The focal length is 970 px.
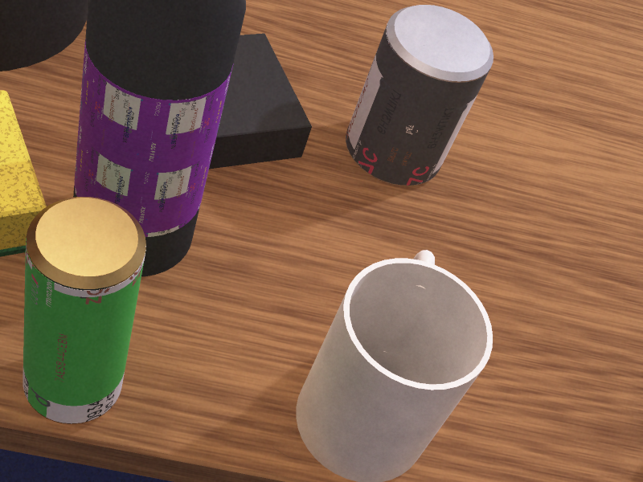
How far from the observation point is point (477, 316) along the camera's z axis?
50.4 centimetres

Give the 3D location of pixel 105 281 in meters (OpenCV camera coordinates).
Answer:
(-0.095, 0.018, 0.425)

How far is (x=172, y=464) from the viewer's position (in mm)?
529

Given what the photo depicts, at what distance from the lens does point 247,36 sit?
705mm

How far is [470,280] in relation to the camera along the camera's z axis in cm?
65.5

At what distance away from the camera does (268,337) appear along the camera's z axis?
1.925 ft

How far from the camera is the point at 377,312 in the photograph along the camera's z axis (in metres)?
0.544

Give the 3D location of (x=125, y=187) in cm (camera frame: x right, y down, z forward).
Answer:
(-10.7, -2.9, 52.7)

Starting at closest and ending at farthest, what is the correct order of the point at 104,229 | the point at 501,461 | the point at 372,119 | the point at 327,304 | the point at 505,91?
the point at 104,229 → the point at 501,461 → the point at 327,304 → the point at 372,119 → the point at 505,91

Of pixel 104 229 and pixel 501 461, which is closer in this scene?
pixel 104 229

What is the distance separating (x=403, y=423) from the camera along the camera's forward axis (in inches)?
19.26

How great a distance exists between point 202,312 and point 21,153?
14.3 cm

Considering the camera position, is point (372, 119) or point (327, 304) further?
point (372, 119)

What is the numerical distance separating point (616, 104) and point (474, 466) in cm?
39.0

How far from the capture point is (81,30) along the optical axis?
2.338 ft

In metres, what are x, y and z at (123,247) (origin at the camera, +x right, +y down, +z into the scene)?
(-0.089, 0.003, 0.435)

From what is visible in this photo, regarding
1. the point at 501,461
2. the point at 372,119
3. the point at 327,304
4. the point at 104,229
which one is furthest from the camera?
the point at 372,119

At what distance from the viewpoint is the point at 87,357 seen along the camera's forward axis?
1.531 feet

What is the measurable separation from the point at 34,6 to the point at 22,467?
3.069 ft

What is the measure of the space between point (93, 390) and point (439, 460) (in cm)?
20.4

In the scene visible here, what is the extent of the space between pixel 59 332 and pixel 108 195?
11.0cm

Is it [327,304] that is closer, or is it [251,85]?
[327,304]

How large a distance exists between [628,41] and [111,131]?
562 mm
